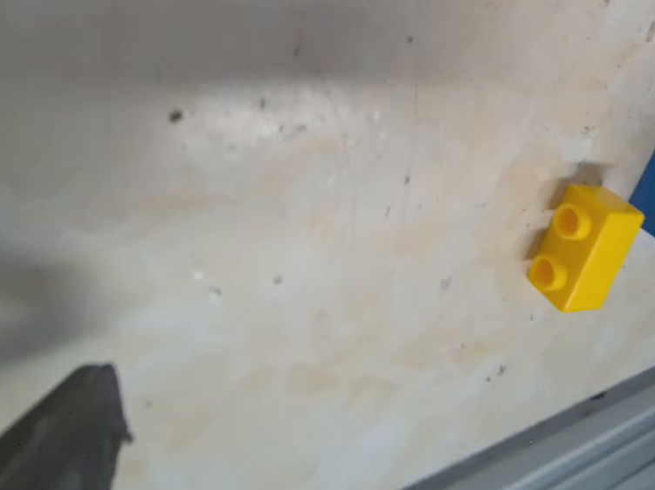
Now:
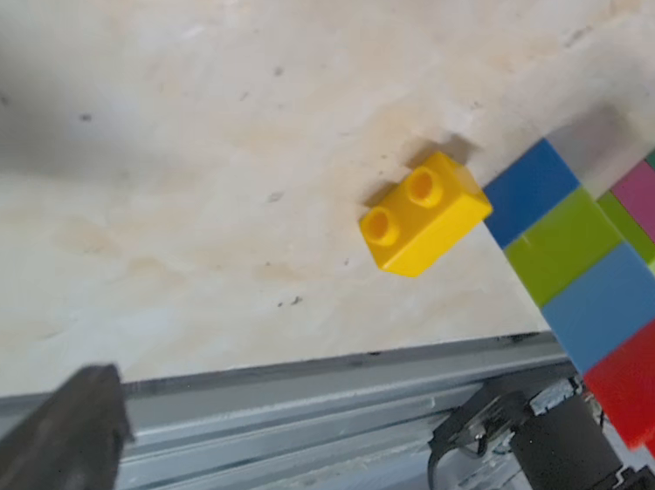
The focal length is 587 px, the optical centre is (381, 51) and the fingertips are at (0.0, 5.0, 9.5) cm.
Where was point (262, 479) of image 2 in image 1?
out of view
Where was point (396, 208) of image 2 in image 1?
[554, 250]
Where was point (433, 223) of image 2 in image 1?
[594, 251]
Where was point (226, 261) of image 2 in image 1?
[426, 356]
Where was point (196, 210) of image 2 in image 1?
[385, 321]
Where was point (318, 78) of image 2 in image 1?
[441, 170]
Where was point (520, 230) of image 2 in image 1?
out of view
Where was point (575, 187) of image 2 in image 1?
out of view
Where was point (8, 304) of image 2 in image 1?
[269, 458]
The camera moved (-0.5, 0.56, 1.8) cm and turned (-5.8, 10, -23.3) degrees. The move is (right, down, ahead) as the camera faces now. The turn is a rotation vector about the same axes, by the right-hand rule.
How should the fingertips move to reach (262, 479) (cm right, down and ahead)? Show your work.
Same point in image 1: out of view, so can't triangulate
Depth by eye ≈ 26.7 cm
Right of the camera ≈ -5.5 cm
Down from the camera ≈ 18.3 cm
Offset = (right, down, depth) - fingertips = (-5.5, 18.3, 26.7) - (0.0, 5.0, 9.5) = (-5.5, 13.3, 17.2) cm
Between the fingers? no
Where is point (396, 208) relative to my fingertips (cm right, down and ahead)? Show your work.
Same point in image 1: (554, 250)
Lens distortion: small, but non-square pixels can throw off triangulation
Depth by eye ≈ 16.1 cm
Right of the camera ≈ 0.4 cm
Down from the camera ≈ 4.0 cm
Offset = (right, down, depth) - fingertips = (0.4, 4.0, 16.1) - (0.0, 5.0, 9.5) = (0.4, -1.0, 6.6) cm
Between the fingers? no
